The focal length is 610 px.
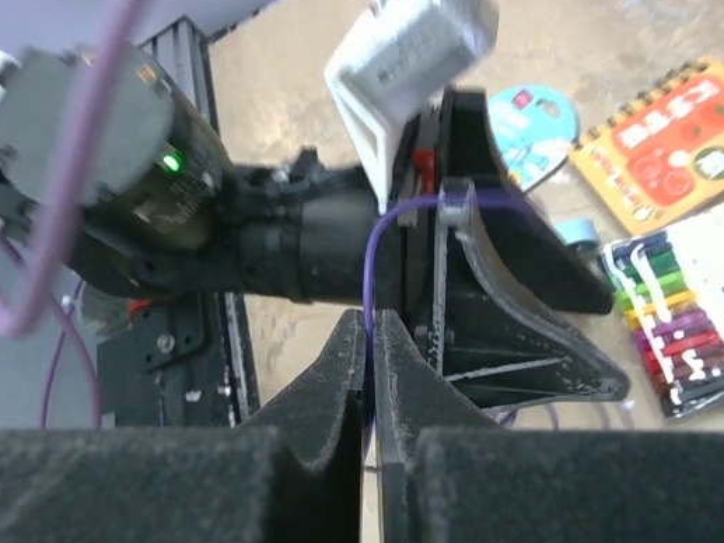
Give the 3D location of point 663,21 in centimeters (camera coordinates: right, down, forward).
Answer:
(20.4, -16.9, 40.0)

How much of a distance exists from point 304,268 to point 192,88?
1.462 feet

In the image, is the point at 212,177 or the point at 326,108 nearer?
the point at 212,177

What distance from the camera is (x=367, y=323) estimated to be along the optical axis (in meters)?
0.13

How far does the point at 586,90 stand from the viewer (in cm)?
40.8

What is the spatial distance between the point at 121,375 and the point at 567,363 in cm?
38.9

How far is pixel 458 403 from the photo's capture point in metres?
0.09

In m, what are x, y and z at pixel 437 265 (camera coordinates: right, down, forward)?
(0.025, -0.002, 0.200)

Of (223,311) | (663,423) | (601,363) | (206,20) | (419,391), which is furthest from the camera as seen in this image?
(206,20)

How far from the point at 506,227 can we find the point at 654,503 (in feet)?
0.79

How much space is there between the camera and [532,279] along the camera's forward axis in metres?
0.28

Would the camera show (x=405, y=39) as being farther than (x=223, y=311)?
No

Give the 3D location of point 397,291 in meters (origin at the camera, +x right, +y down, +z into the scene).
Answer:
(0.012, 0.007, 0.216)

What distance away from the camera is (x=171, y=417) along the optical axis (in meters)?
0.47

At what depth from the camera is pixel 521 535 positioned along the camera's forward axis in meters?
0.03

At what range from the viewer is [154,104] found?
0.17m

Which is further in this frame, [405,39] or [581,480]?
[405,39]

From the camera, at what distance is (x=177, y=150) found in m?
0.18

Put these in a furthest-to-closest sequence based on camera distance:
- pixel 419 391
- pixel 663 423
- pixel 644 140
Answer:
1. pixel 644 140
2. pixel 663 423
3. pixel 419 391

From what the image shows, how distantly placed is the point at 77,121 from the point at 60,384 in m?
0.44

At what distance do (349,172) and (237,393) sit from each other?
0.27 metres

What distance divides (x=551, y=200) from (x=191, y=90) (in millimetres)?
393

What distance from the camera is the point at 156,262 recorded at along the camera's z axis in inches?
9.33
